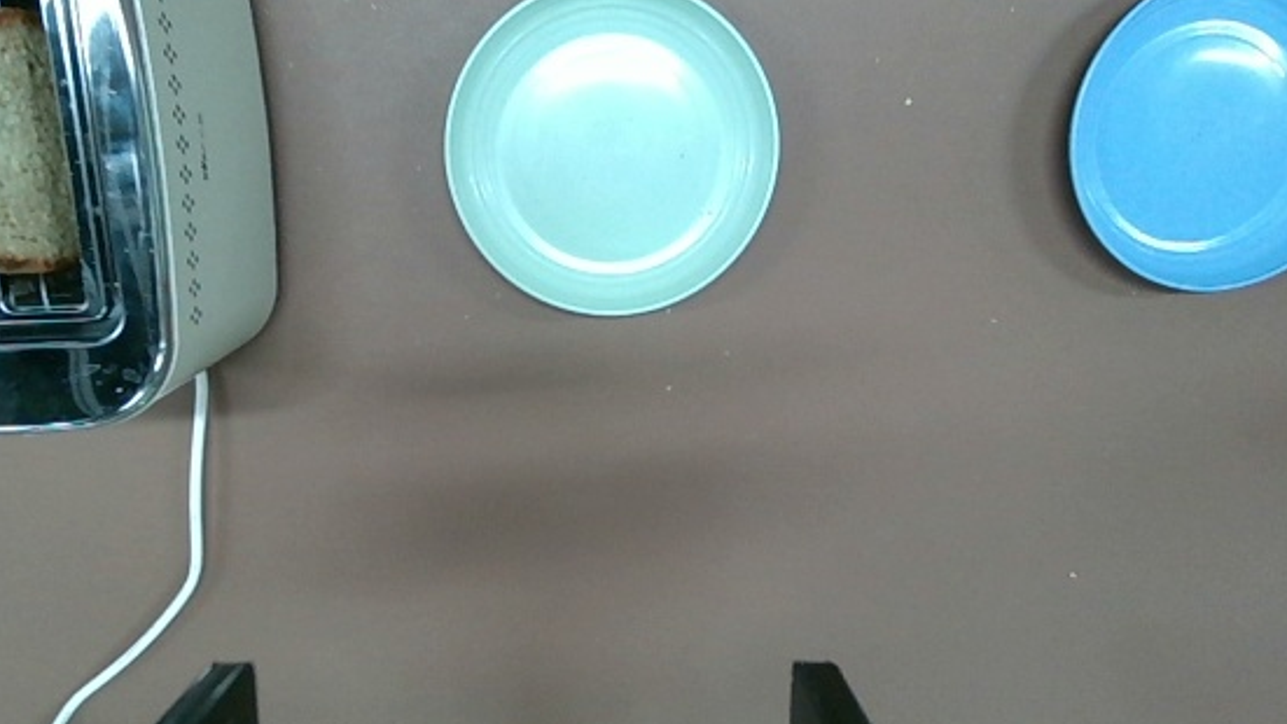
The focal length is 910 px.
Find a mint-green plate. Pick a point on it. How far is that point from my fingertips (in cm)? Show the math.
Where the fingertips would meet: at (527, 681), depth ≈ 16.4 cm
Mint-green plate: at (610, 117), depth ≈ 55.3 cm
Ahead = object depth - fingertip depth = 55.3 - 16.4 = 38.9 cm
Right of the fingertips ≈ 2.7 cm
Down from the fingertips ≈ -19.8 cm
Straight-line distance = √(ahead² + right² + down²) = √(38.9² + 2.7² + (-19.8)²) = 43.7 cm
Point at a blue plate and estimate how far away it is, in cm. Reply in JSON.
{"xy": [1197, 131], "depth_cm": 56.5}
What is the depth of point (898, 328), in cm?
59.5
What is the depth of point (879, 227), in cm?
58.1
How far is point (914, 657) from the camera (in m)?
0.65
